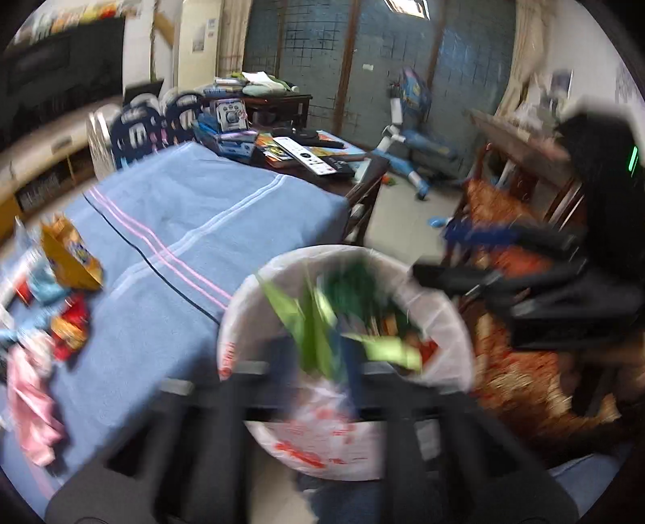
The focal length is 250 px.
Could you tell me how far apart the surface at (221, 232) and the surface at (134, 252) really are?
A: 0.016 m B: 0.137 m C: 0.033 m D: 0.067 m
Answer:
B: 0.137 m
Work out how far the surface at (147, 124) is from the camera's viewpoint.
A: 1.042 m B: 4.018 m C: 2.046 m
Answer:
A: 1.042 m
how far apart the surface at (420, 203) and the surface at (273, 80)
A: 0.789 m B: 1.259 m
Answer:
B: 1.259 m
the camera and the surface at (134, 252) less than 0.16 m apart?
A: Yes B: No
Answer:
B: No
